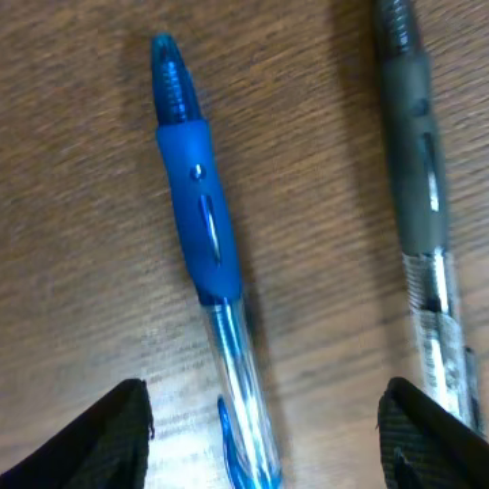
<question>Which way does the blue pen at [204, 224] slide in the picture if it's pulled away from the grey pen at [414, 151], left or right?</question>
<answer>Left</answer>
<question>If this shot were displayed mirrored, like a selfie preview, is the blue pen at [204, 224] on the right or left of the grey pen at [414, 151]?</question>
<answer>Right</answer>
